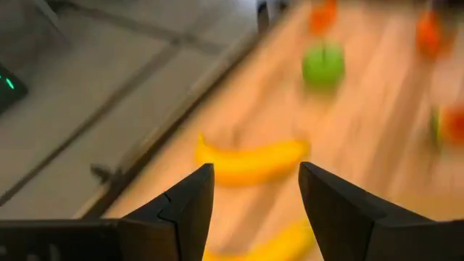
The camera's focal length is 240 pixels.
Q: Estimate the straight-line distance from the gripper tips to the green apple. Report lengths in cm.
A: Roughly 37.6 cm
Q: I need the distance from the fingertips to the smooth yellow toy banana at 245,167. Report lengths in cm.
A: Roughly 25.2 cm
